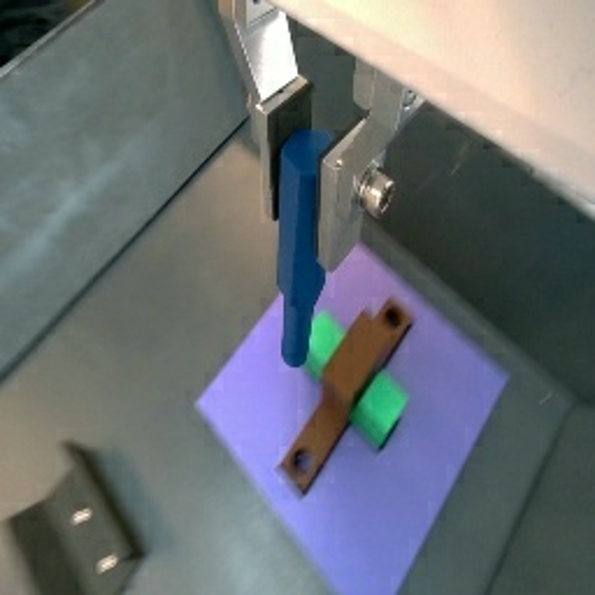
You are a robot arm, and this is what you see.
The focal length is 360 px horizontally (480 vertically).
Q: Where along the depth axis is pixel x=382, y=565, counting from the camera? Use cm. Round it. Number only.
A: 32
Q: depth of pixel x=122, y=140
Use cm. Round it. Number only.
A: 51
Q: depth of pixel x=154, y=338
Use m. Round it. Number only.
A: 0.47
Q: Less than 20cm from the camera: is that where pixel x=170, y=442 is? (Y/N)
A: N
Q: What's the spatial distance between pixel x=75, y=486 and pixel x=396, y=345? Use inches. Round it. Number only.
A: 15
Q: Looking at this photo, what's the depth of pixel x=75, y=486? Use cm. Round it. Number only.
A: 41
